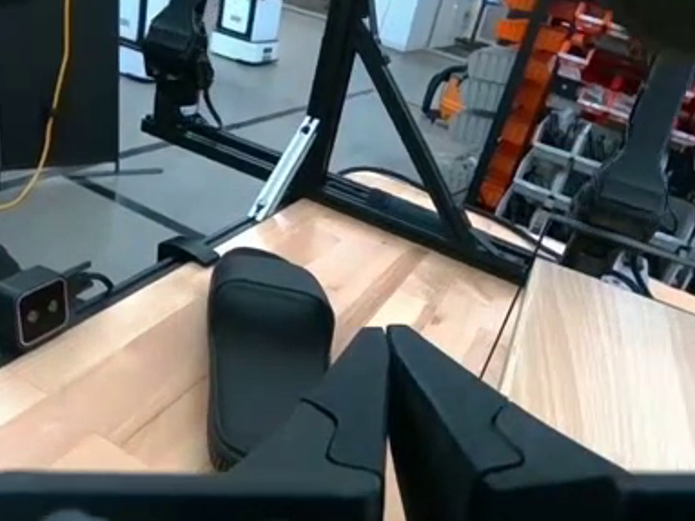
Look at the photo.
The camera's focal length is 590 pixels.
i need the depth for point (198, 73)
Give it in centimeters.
around 77.9 centimeters
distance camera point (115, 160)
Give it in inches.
around 94.0 inches
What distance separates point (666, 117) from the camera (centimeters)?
around 63.5 centimeters
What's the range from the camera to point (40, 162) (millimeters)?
around 2150 millimeters
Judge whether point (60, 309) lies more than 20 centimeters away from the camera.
yes
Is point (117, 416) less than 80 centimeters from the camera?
yes
